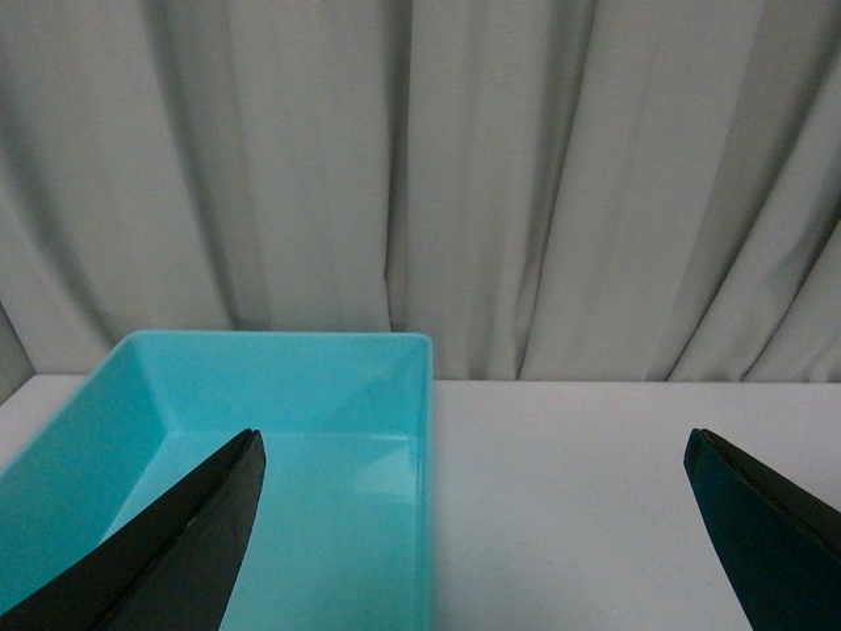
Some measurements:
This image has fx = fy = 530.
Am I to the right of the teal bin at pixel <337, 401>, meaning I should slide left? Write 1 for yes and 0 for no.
1
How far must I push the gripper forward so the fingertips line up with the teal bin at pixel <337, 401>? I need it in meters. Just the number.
0.274
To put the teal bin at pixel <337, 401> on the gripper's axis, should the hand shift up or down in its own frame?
down
